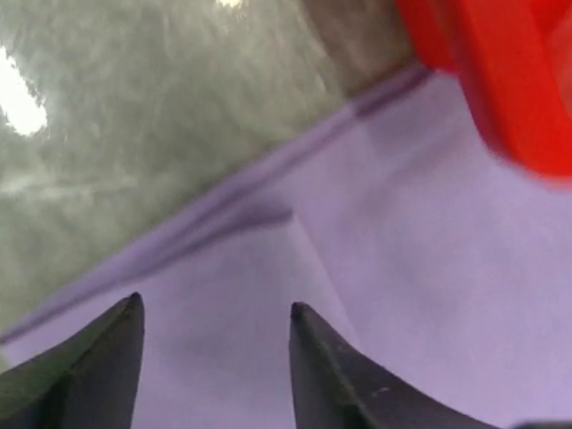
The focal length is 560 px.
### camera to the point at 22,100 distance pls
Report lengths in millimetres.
167

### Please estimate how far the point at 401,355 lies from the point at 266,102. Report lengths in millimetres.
118

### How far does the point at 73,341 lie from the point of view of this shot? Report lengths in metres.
0.107

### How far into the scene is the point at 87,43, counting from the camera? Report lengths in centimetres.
16.6

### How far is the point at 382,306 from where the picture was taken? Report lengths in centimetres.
22.1

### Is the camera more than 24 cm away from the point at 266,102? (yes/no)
no

